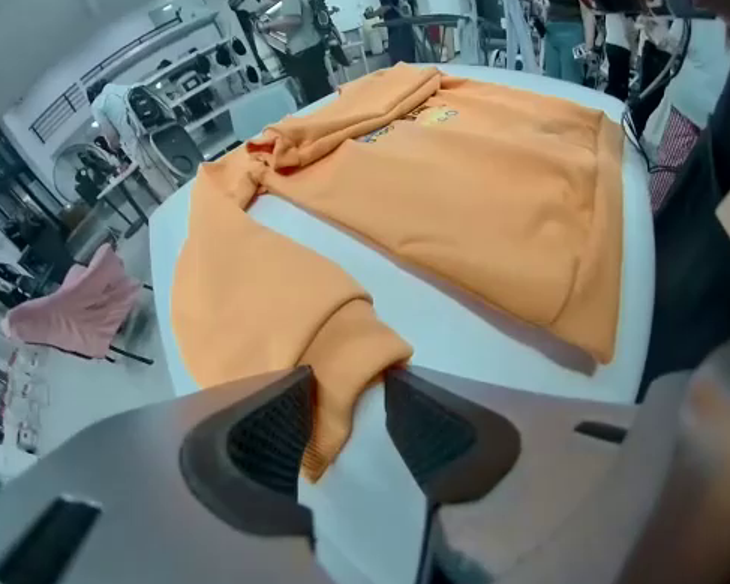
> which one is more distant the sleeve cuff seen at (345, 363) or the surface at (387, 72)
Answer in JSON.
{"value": "surface at (387, 72)"}
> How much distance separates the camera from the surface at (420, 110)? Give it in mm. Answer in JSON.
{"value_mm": 258}
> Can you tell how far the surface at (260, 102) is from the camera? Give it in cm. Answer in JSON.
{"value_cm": 159.0}
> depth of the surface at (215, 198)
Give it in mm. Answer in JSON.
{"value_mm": 191}
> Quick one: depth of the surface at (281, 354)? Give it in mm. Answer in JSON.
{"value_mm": 116}
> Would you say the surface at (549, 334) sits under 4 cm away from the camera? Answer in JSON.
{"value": false}
